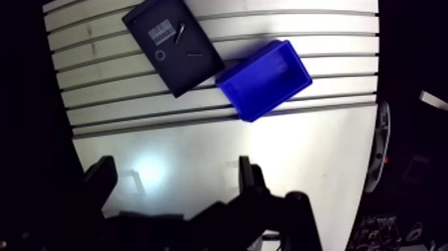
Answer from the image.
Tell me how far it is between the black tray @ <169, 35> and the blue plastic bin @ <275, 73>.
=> Approximately 0.244 meters.
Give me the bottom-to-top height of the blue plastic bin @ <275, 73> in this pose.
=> Its top is 0.074 meters up.
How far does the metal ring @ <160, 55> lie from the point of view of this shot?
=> Maybe 0.513 meters.
